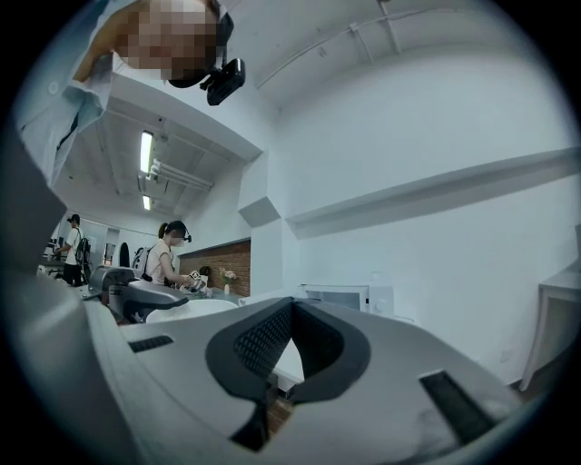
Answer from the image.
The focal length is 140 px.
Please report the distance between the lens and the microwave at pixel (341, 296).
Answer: 56.0 centimeters or so.
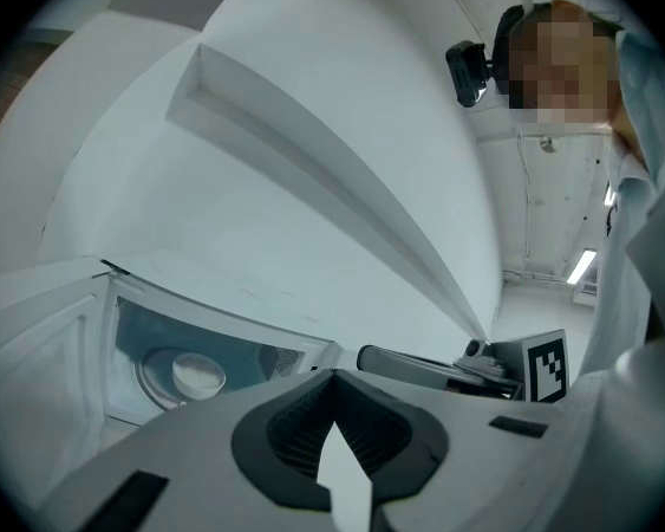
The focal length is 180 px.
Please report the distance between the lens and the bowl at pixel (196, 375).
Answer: 23.4 centimeters or so.
